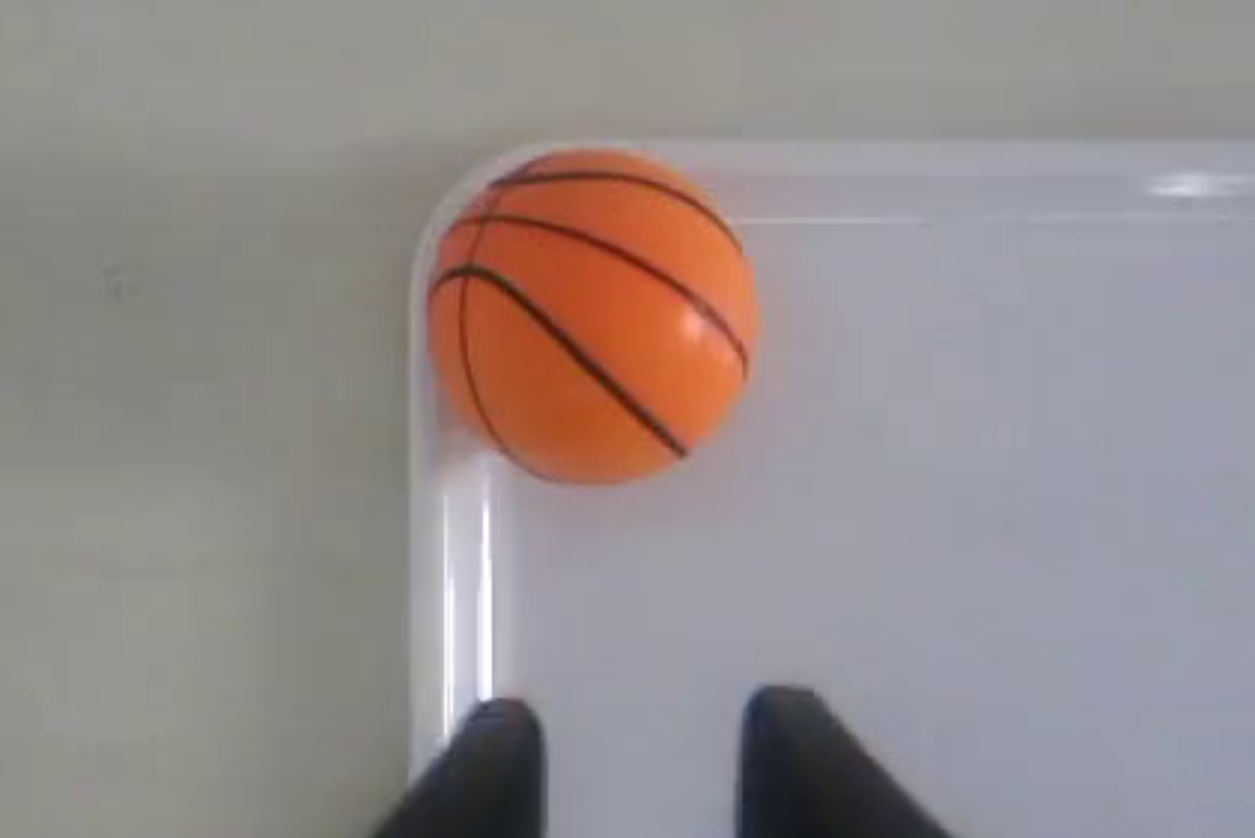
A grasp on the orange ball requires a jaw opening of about 6 cm.
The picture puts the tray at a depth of 30 cm.
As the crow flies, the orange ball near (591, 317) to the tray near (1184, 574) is 14 cm.
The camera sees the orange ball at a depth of 24 cm.
